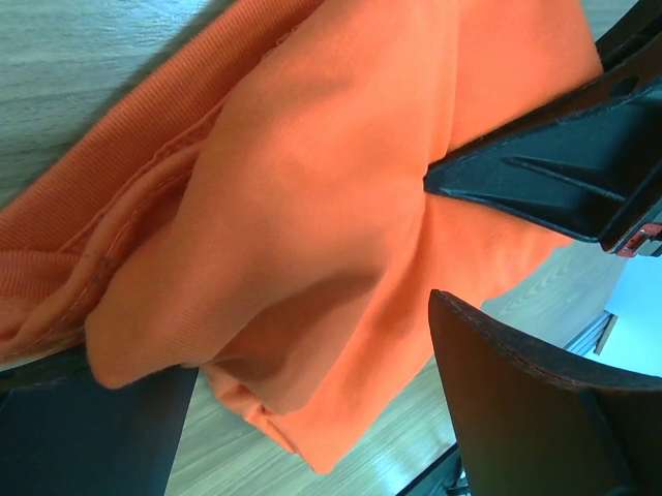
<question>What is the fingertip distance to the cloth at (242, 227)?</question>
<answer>The cloth at (242, 227) is 2.3in away.</answer>
